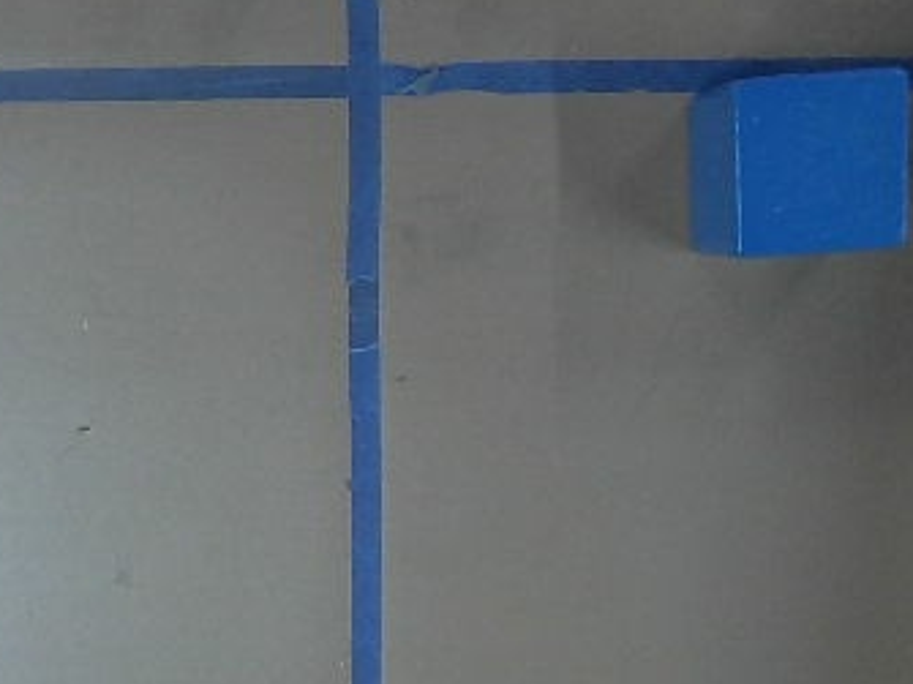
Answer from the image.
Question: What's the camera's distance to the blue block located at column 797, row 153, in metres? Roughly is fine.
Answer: About 0.35 metres

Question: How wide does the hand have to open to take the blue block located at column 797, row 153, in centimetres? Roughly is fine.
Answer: About 6 centimetres

